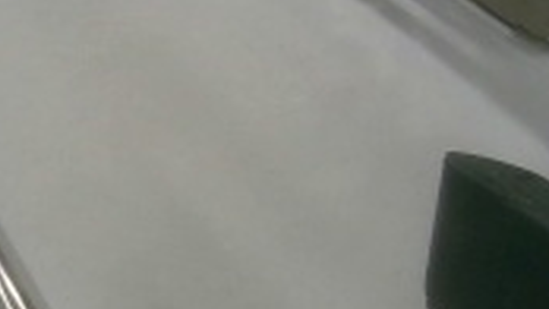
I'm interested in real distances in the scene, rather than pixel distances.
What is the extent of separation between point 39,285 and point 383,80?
0.121 metres

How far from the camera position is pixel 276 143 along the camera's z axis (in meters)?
0.207

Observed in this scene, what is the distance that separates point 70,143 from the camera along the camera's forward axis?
200mm

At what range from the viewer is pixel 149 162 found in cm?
19.9

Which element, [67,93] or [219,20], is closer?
[67,93]

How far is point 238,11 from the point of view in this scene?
233mm

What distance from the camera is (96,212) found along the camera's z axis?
18.9 centimetres

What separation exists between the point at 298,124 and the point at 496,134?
57mm

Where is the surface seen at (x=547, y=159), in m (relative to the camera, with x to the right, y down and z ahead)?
(0.075, 0.001, 0.214)

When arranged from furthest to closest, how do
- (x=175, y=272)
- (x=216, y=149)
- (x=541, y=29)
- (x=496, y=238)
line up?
1. (x=541, y=29)
2. (x=216, y=149)
3. (x=175, y=272)
4. (x=496, y=238)

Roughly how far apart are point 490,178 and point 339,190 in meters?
0.106

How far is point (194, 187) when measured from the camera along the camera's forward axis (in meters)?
0.197

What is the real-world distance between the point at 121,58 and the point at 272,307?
0.094 metres

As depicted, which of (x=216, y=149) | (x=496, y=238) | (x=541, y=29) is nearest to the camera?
(x=496, y=238)

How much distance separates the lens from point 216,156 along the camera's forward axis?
20.3 centimetres

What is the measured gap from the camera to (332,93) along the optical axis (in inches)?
8.62

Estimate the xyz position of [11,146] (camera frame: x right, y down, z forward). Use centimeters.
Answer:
(-7.9, -0.2, 19.7)

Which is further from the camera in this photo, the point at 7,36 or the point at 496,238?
the point at 7,36

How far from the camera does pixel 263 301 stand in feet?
0.595

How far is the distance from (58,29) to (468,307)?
170 mm

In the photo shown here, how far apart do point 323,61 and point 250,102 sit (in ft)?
0.093

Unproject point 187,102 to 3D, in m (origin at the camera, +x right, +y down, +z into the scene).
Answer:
(-0.027, -0.016, 0.212)
